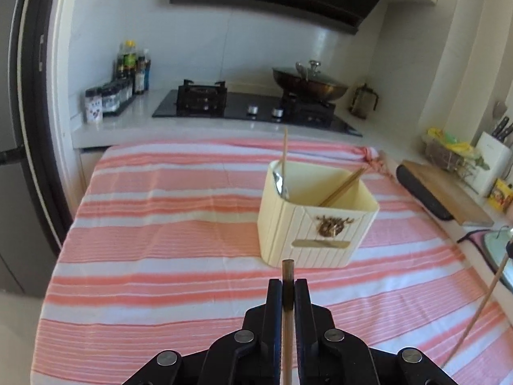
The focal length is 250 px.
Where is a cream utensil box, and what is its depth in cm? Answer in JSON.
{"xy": [302, 231], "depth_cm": 34.4}
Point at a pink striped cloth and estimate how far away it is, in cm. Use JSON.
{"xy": [160, 266], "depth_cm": 33.1}
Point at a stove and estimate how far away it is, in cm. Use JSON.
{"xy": [191, 99], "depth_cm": 76.2}
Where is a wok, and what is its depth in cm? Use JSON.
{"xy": [306, 83], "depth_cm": 78.5}
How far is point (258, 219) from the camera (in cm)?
43.5
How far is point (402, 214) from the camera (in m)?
0.602
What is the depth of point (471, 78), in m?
0.730
